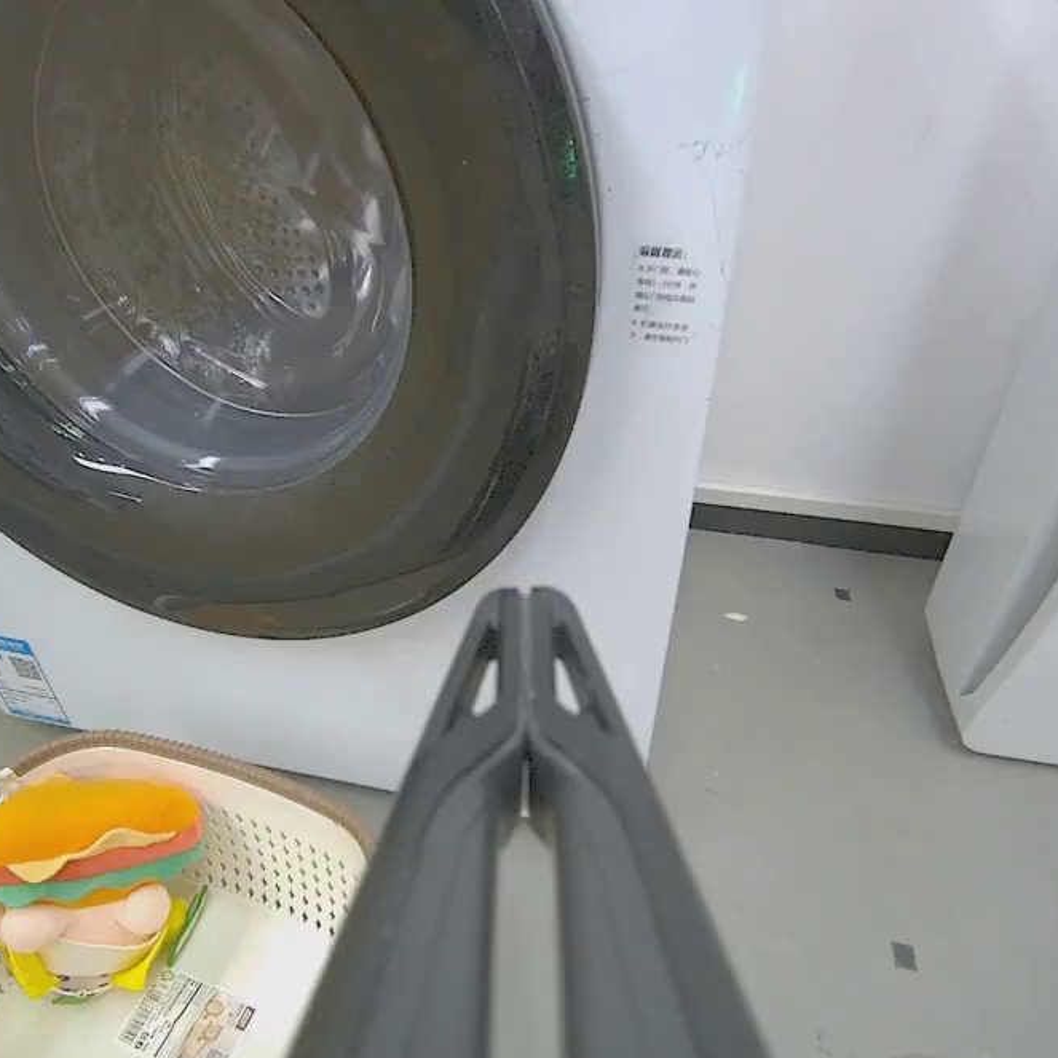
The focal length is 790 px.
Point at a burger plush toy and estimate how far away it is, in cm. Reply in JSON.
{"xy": [85, 843], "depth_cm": 49.4}
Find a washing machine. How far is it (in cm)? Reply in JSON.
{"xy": [248, 268], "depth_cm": 46.2}
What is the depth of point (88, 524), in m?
0.52
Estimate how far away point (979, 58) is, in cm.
67.8
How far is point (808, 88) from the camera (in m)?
0.72
